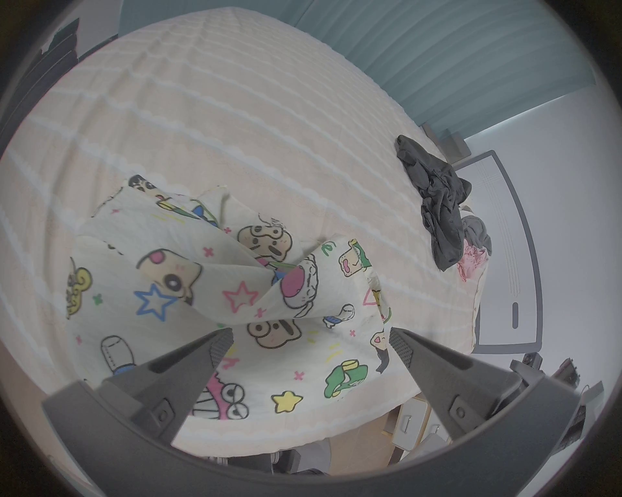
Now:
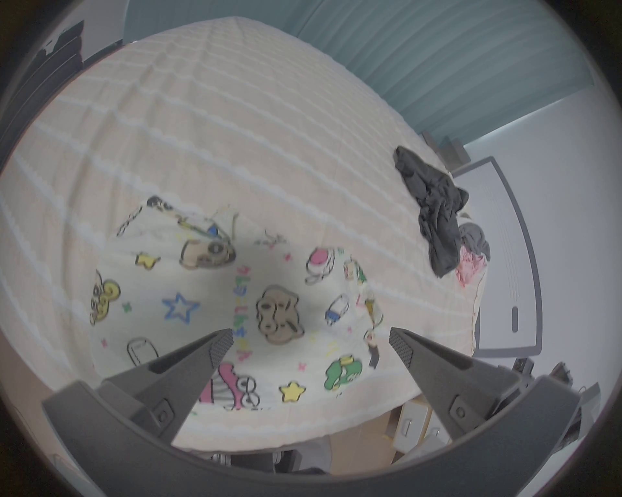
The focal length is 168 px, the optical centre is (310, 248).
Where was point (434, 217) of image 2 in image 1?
[437, 208]
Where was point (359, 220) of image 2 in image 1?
[361, 207]
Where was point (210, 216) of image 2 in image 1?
[197, 197]
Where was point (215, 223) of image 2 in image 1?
[202, 203]
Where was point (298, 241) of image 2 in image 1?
[296, 227]
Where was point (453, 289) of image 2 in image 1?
[454, 283]
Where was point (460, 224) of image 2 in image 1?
[462, 217]
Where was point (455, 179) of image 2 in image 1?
[456, 171]
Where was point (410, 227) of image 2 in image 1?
[413, 218]
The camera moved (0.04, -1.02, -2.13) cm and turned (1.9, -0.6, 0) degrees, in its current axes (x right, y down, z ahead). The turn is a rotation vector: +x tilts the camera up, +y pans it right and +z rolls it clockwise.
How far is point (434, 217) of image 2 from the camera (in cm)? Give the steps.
Match in image 1: (437, 208)
Lens distortion: too large to triangulate
Estimated depth ≈ 45.7 cm
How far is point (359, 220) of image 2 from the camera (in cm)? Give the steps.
Match in image 1: (361, 207)
Lens distortion: small
Corrected for the turn = (361, 207) rotated by (-1.9, 0.6, 0) degrees = (363, 213)
Parallax in y = 213 - 220 = -7 px, too small to triangulate
Estimated depth ≈ 30.7 cm
